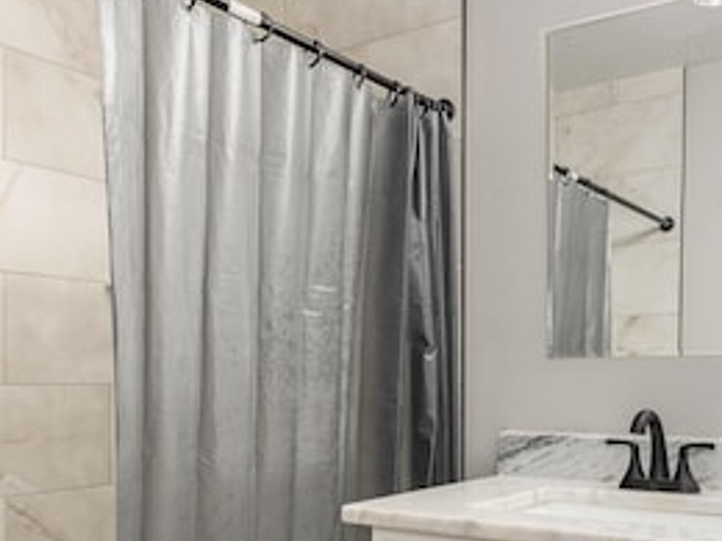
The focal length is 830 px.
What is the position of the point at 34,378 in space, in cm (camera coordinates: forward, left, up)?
(238, 84, -30)

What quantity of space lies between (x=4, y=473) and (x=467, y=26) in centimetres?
165

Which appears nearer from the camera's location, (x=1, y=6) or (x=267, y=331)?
(x=267, y=331)

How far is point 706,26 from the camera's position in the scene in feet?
5.83

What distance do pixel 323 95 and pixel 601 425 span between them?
0.95 meters

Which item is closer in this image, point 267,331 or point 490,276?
point 267,331

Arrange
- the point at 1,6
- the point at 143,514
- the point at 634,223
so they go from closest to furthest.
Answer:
the point at 143,514 < the point at 634,223 < the point at 1,6

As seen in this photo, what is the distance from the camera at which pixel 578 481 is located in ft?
5.91

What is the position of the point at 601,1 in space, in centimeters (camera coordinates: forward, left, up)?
(194, -56, 62)

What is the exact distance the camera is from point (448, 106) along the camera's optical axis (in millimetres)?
2128

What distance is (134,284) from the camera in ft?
4.95

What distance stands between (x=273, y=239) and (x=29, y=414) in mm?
1020

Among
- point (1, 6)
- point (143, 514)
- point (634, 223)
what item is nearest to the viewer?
point (143, 514)

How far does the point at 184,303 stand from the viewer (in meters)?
1.57

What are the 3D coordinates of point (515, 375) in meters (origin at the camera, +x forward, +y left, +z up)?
(1.98, -0.38, -0.26)

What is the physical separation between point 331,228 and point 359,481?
58 cm

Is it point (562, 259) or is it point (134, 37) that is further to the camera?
point (562, 259)

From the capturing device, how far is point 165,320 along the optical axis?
1534 millimetres

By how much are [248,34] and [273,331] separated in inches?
22.8

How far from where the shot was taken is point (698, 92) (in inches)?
70.0

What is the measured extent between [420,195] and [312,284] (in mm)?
380

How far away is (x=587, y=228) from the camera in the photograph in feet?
6.28

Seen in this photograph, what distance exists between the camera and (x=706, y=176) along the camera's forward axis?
5.71 ft
